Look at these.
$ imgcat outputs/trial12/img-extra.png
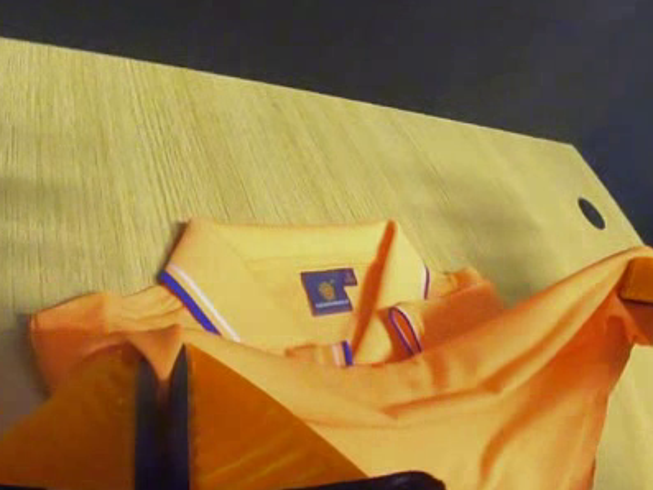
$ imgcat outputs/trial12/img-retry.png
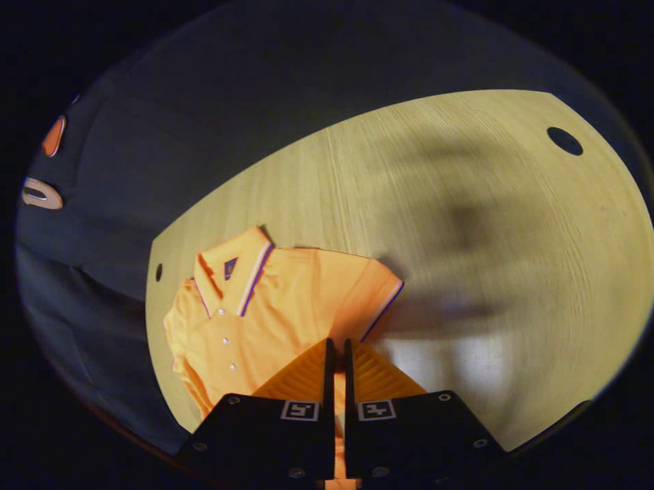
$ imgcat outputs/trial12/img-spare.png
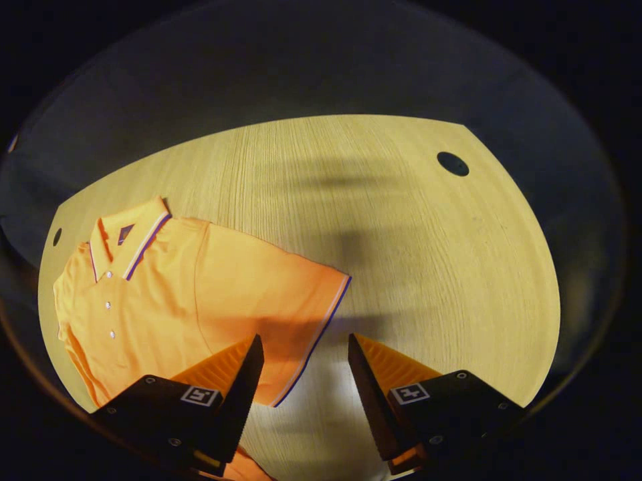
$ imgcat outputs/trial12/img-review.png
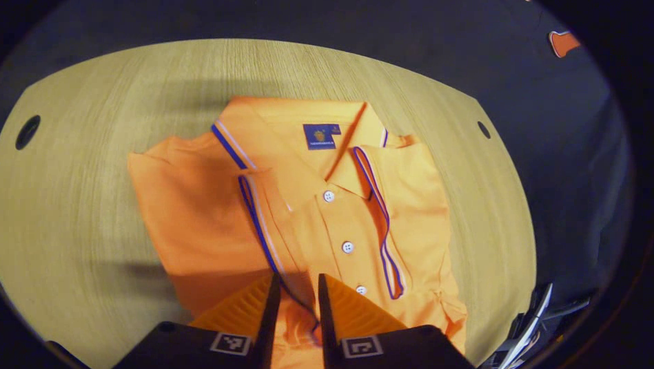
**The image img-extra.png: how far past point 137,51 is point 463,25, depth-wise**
7.5cm

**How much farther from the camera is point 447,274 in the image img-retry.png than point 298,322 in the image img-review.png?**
2.8cm

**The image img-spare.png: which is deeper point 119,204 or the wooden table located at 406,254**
Point 119,204

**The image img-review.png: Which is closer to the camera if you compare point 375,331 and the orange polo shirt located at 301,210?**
Point 375,331

